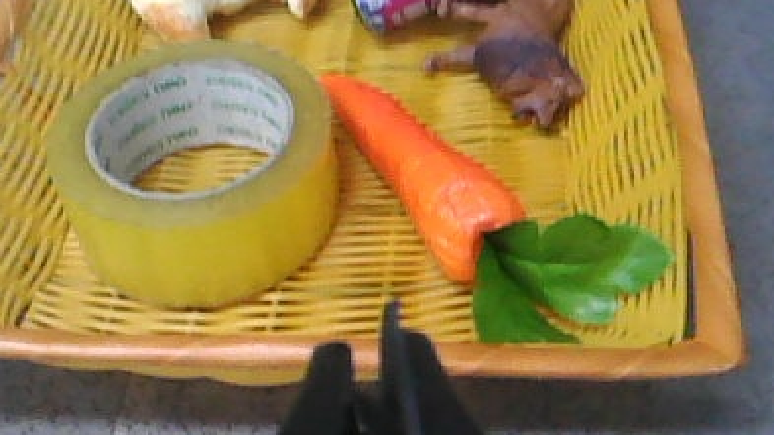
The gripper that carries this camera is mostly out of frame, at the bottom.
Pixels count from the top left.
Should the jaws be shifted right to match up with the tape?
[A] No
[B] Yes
[A] No
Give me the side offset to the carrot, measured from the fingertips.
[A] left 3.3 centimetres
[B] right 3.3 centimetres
[B] right 3.3 centimetres
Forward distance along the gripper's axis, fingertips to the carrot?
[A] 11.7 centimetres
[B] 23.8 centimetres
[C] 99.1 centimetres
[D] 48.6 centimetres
[B] 23.8 centimetres
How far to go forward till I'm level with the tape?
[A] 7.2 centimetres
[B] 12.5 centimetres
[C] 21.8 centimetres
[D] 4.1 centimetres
[C] 21.8 centimetres
